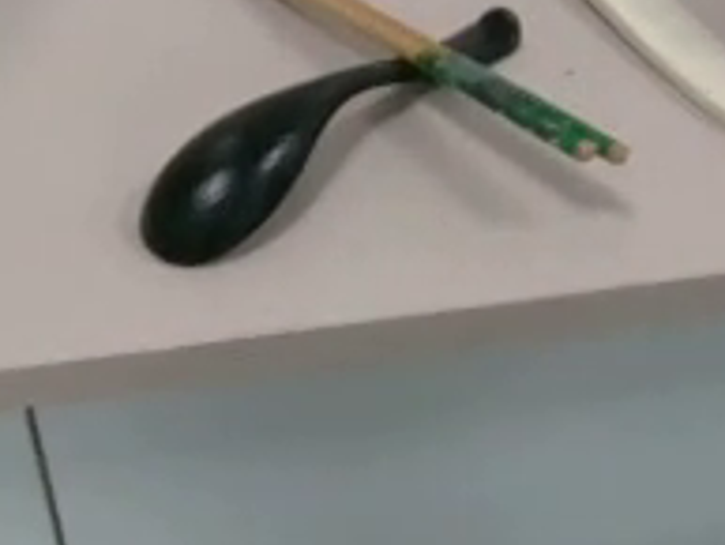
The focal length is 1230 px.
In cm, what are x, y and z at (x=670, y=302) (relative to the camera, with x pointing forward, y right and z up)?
(36.1, 8.9, -0.9)

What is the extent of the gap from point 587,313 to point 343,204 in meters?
0.080

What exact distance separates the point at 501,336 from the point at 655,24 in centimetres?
15.2

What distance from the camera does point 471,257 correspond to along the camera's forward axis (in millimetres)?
362

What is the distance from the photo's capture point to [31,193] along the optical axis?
37.9cm

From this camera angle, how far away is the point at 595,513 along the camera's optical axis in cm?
45.9

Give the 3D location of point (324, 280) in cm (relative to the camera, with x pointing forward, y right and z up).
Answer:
(35.4, -1.1, -0.2)

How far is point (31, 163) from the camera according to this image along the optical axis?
0.390 m

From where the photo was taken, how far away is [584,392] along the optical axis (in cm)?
40.1

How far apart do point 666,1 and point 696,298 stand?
0.139m

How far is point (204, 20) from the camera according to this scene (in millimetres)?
455

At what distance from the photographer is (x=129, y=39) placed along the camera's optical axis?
1.455ft

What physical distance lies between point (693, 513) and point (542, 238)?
0.163 metres

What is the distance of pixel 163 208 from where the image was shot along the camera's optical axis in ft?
1.158

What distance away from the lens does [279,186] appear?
36.0cm

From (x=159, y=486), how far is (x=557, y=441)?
5.29 inches

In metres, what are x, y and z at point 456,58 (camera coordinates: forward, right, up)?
(0.396, 0.030, 0.068)

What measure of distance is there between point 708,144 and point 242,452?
180mm
